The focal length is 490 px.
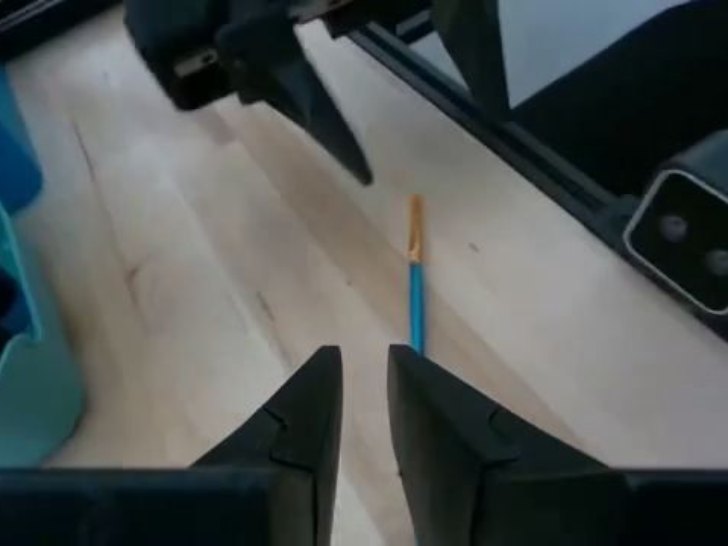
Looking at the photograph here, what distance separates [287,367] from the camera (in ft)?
0.664

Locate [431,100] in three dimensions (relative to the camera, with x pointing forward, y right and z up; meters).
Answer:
(0.274, 0.036, 0.095)

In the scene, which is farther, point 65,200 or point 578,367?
point 65,200

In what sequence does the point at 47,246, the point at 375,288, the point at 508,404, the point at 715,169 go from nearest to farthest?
1. the point at 715,169
2. the point at 508,404
3. the point at 375,288
4. the point at 47,246

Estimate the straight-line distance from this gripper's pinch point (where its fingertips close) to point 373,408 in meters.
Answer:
0.085

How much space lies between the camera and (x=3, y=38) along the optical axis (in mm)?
355

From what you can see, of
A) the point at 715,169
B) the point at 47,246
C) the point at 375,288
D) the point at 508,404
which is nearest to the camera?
the point at 715,169

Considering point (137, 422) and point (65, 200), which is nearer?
point (137, 422)

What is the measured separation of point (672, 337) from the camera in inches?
7.44

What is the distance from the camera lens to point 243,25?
0.587 ft

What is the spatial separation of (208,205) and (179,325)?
0.231 feet

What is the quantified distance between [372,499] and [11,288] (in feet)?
0.612

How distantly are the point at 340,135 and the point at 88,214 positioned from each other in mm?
164

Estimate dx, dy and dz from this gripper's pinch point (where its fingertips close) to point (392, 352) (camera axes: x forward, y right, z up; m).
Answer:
(-0.005, 0.005, 0.003)

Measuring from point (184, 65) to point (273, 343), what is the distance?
0.121 meters

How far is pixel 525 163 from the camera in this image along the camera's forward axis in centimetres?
24.1

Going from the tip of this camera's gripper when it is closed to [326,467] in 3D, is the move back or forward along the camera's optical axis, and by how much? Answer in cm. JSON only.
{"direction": "back", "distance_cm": 4.2}

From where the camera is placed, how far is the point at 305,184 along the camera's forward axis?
254 millimetres

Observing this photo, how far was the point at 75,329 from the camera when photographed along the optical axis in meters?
0.227

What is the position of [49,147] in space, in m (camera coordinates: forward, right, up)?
(0.304, -0.207, 0.082)

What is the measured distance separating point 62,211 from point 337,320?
18.3 cm

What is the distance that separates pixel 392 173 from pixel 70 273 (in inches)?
6.92

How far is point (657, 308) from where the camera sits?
0.195 m

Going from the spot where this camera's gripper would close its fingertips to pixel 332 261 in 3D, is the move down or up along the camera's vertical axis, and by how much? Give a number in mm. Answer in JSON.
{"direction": "up", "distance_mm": 25}

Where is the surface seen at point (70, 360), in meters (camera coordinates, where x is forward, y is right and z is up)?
(0.200, -0.127, -0.038)

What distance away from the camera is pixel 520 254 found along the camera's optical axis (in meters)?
0.216

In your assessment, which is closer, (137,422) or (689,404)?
(689,404)
